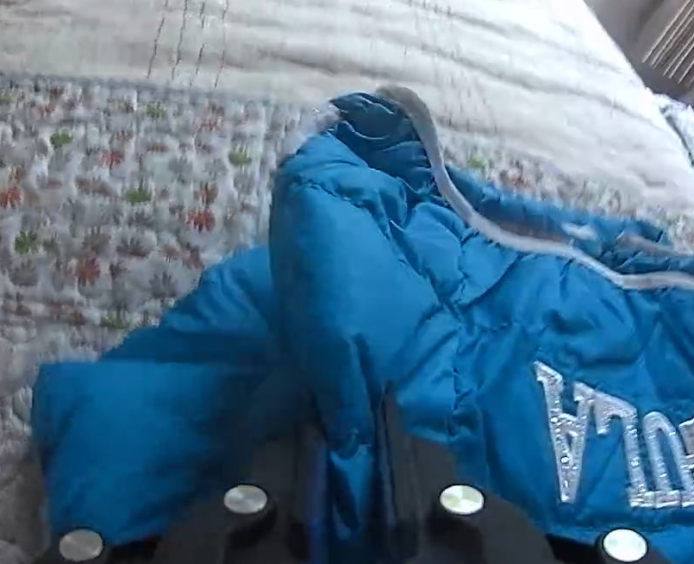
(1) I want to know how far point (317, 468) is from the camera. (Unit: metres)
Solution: 0.089 metres
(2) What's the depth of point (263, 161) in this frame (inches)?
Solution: 10.9 inches
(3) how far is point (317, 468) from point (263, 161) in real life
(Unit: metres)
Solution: 0.216 metres
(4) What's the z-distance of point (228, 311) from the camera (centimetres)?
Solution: 19.0 centimetres
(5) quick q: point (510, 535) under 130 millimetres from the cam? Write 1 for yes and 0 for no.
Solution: 1
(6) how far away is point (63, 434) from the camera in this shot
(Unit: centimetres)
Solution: 13.7 centimetres
